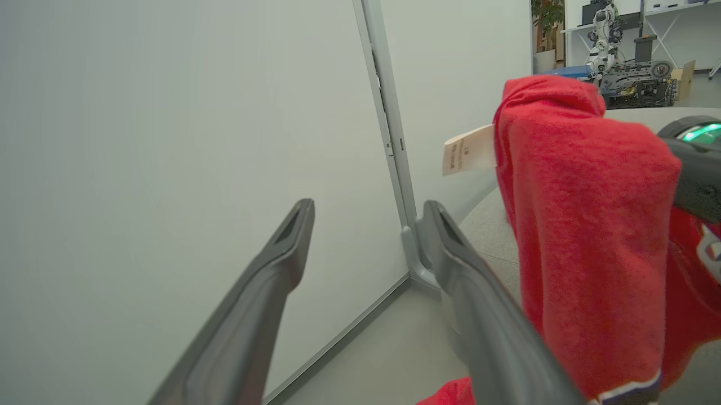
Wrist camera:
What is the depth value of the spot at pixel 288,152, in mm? About 537 mm from the camera.
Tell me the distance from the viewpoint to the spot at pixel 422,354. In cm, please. 66.2 cm.
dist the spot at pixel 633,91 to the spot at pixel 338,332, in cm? 232.6 cm or so.
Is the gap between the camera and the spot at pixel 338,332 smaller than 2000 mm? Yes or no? yes
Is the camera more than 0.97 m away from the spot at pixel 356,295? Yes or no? no
